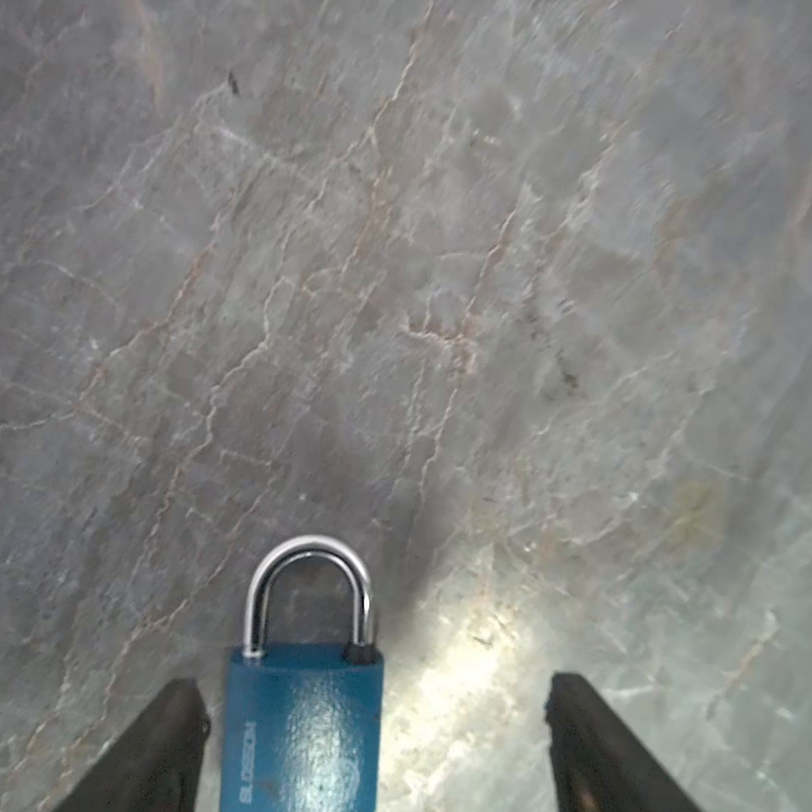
Is the gripper aligned with the steel shackle at (x=304, y=547) to within 1.1in? Write 1 for yes and 0 for no.
1

To avoid the blue padlock at (x=304, y=694), does the gripper go right or left?
right

Considering only the image's vertical axis, to reach the blue padlock at (x=304, y=694), which way does the steel shackle at (x=304, y=547) need to move?
down

